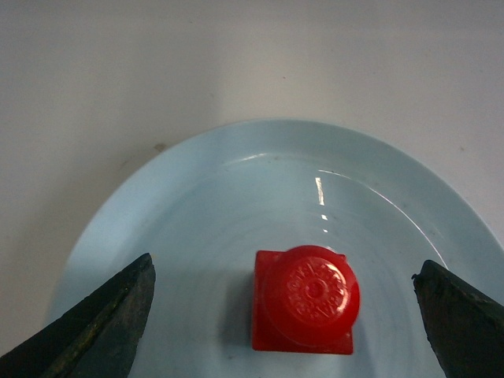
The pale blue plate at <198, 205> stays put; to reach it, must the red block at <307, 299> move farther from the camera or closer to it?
farther
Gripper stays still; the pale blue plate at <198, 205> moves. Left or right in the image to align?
right
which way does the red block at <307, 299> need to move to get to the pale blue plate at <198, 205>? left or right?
left
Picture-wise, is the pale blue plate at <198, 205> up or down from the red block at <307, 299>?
up
